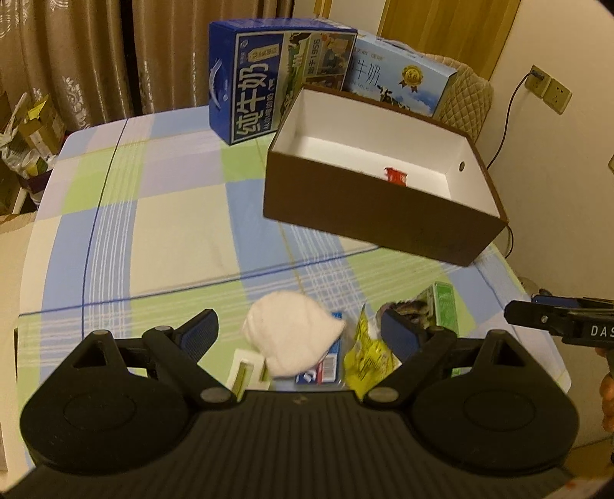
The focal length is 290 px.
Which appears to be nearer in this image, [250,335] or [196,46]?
[250,335]

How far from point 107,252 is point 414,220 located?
422 millimetres

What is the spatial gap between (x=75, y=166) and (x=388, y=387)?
0.612 meters

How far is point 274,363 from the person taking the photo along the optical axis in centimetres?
25.6

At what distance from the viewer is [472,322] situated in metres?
0.352

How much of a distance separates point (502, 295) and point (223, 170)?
521mm

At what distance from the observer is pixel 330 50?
0.463 m

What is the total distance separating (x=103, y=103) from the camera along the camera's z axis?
110.9 centimetres

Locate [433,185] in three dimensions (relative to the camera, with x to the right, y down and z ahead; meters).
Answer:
(0.272, -0.116, 0.529)

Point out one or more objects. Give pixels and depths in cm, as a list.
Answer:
- checked worktop (161,215): 38.7 cm

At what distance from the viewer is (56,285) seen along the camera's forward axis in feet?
0.934

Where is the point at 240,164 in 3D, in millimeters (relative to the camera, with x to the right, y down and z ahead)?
(-104, -135, 477)

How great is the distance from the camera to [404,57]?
0.470 m

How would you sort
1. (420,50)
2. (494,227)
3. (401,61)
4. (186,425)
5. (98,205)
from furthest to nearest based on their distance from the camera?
1. (420,50)
2. (401,61)
3. (98,205)
4. (494,227)
5. (186,425)

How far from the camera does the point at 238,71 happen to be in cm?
39.2

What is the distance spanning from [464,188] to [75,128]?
1843 mm

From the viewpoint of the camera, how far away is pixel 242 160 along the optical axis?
0.485 m

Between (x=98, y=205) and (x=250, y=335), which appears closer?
(x=250, y=335)
